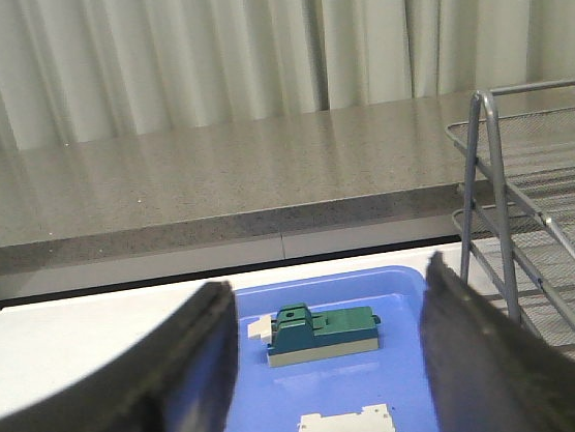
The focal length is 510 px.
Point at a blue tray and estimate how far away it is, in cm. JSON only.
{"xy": [338, 385], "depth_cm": 50.5}
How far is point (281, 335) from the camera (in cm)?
53.0
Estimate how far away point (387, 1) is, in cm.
114.0
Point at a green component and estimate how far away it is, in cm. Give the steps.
Pixel: (299, 329)
Opposite edges: (273, 331), (380, 321)
Apparent size = √((380 - 273)² + (331 - 321)²) = 107 px
Real size ≈ 11.7 cm
Depth = focal length × real size / apparent size = 510 × 11.7 / 107 = 55.8 cm
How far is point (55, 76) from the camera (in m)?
1.207
